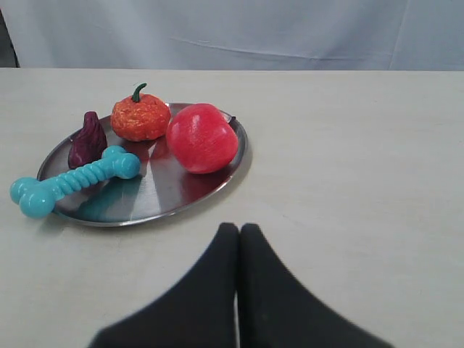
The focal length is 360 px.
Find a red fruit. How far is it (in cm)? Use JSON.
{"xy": [201, 139], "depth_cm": 38.5}
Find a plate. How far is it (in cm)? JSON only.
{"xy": [164, 190], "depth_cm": 40.7}
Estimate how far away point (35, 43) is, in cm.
114.4
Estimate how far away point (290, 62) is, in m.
1.041
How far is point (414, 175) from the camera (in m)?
0.395
